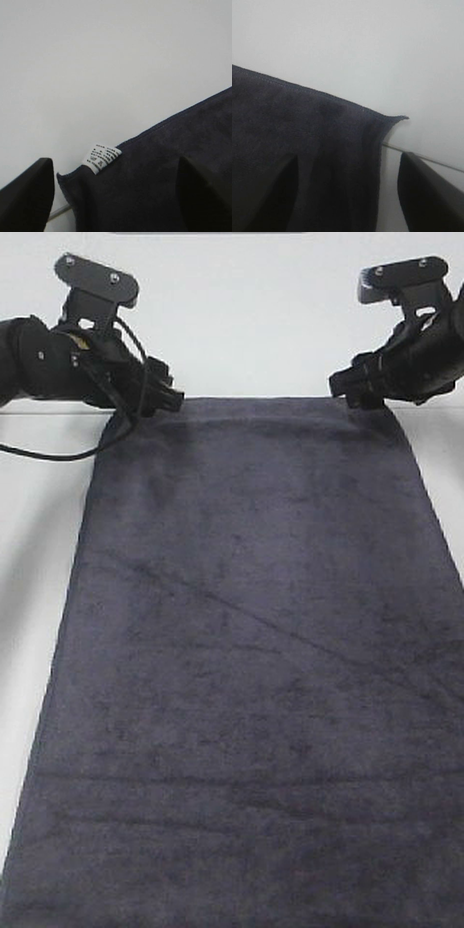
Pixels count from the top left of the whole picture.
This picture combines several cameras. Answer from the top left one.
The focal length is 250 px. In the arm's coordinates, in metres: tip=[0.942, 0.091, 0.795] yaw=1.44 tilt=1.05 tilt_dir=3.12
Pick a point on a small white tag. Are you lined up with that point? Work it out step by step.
Small white tag: pixel (101, 157)
Spot straight below the gripper: (132, 221)
Gap right in the picture ≈ -0.024 m
Gap up in the picture ≈ 0.051 m
Picture right, in the arm's axes = (cos(yaw), sin(yaw)) = (cos(1.44), sin(1.44)) = (0.130, 0.991)
Picture up, in the arm's axes = (-sin(yaw), cos(yaw)) = (-0.991, 0.130)
Move = gap right × picture right + gap up × picture up = -0.024 × (0.130, 0.991) + 0.051 × (-0.991, 0.130) = (-0.054, -0.017) m
Goal = tip + move = (0.942, 0.091) + (-0.054, -0.017) = (0.888, 0.074) m
Length of the move = √((-0.054)² + (-0.017)²) = 0.057 m
Lined up (within 0.02 m)? 0.057 ≥ 0.02, so no
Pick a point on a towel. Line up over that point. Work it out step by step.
Towel: pixel (195, 151)
Spot straight below the gripper: (132, 221)
Gap right in the picture ≈ 0.056 m
Gap up in the picture ≈ 0.054 m
Picture right, in the arm's axes = (cos(yaw), sin(yaw)) = (cos(1.44), sin(1.44)) = (0.130, 0.991)
Picture up, in the arm's axes = (-sin(yaw), cos(yaw)) = (-0.991, 0.130)
Move = gap right × picture right + gap up × picture up = 0.056 × (0.130, 0.991) + 0.054 × (-0.991, 0.130) = (-0.046, 0.063) m
Goal = tip + move = (0.942, 0.091) + (-0.046, 0.063) = (0.896, 0.154) m
Length of the move = √((-0.046)² + 0.063²) = 0.078 m
Lined up before the move (within 0.02 m)? 0.078 ≥ 0.02, so no
